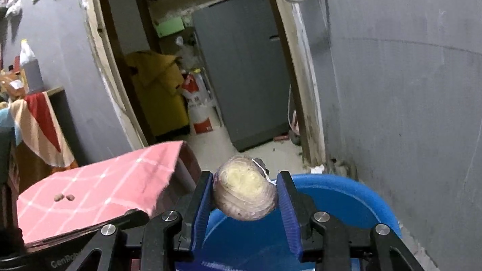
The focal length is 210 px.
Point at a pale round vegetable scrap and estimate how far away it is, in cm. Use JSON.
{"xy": [244, 195], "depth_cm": 11.1}
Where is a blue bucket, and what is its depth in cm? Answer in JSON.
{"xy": [255, 246], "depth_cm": 33.2}
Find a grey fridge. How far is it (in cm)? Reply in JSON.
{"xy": [236, 33], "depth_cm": 101.0}
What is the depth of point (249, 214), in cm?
10.4
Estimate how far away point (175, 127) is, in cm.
171.6
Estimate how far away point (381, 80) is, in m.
0.49
